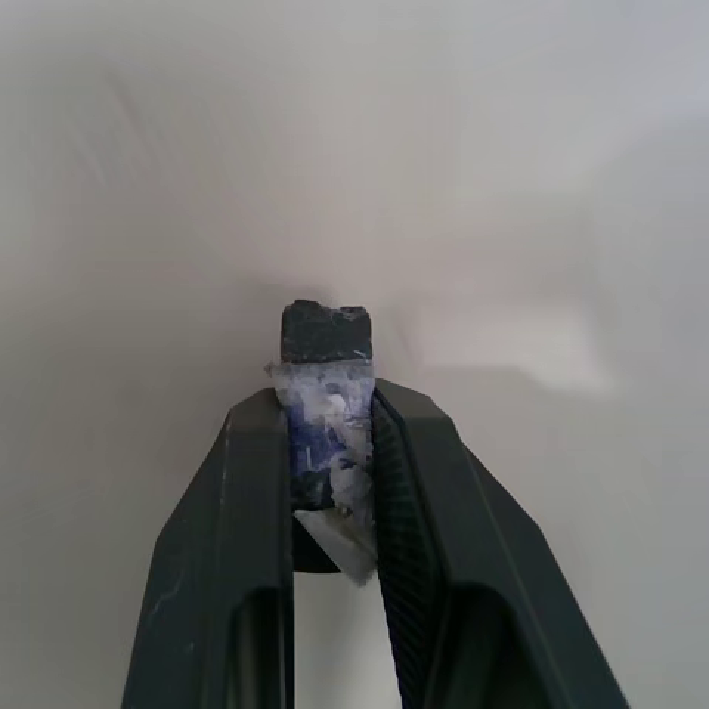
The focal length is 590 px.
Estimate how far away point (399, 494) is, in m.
0.071
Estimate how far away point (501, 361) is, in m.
0.122
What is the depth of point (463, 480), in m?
0.068
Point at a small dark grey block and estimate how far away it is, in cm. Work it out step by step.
Pixel: (327, 333)
Edge pixels: (281, 331), (371, 331)
Size in the image = 371 - 281 = 90 px
True size: about 1.4 cm
Depth = focal length * true size / size in the image = 590 * 1.4 / 90 = 9.2 cm
